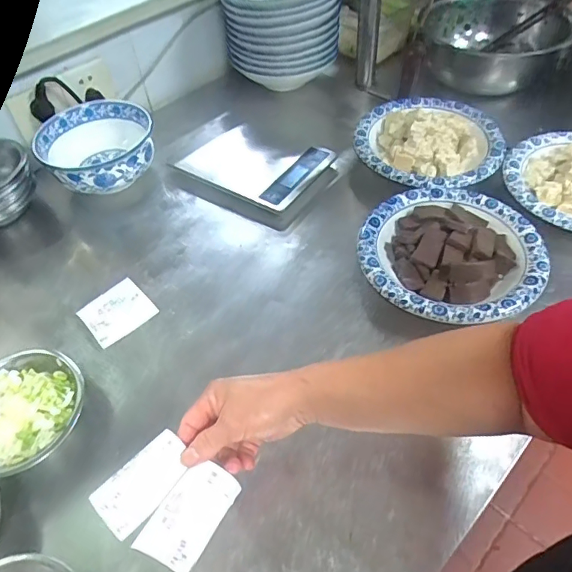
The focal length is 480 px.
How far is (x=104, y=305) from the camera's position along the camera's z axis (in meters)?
0.60

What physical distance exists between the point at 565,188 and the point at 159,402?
57.2 centimetres

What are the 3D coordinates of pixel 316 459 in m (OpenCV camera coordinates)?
(0.030, 0.170, 0.471)

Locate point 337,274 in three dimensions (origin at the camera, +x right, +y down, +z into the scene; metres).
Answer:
(0.065, -0.014, 0.610)

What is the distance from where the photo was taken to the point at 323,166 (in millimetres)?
705

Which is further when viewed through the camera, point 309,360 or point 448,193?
point 448,193

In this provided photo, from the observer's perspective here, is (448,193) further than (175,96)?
No

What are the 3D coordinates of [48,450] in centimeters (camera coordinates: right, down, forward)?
(-23.2, 16.1, 47.0)

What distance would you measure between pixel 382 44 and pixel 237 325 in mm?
803

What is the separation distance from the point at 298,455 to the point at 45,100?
2.101ft

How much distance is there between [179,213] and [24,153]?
23.4cm

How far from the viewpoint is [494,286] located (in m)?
0.56

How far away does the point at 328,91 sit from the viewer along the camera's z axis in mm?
933

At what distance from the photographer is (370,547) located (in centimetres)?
41.4

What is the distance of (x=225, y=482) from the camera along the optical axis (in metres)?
0.39

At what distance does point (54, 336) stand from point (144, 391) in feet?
0.47

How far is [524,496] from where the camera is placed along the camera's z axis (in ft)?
3.62

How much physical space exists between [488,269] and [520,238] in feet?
0.25

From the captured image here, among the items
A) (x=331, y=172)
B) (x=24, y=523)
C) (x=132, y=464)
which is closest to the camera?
(x=132, y=464)

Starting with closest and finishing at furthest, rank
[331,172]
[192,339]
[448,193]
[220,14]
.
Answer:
[192,339] < [448,193] < [331,172] < [220,14]

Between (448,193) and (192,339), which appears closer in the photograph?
(192,339)

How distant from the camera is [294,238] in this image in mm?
653

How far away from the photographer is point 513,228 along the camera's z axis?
601 mm
